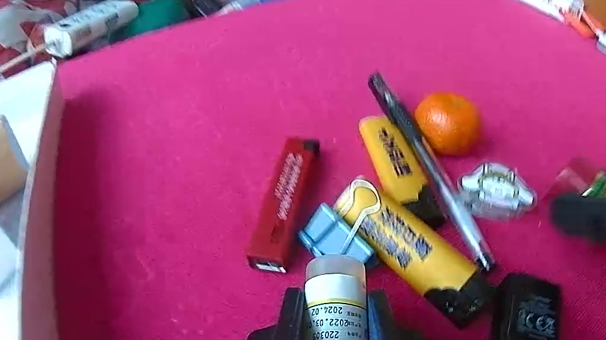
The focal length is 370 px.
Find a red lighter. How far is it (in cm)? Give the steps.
Location: (285, 196)
Endpoints: (262, 198), (303, 209)
Span in the image = sqrt((303 - 262)^2 + (209 - 198)^2) = 42 px
Real span: about 2.0 cm
Distance from the camera = focal length * real span / span in the image = 370 * 2.0 / 42 = 17.6 cm
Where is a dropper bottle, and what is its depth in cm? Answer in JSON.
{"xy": [336, 319], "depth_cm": 10.4}
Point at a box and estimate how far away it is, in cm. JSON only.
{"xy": [39, 193], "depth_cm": 14.4}
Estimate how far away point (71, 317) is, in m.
0.133
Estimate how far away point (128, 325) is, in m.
0.135
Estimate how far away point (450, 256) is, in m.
0.144
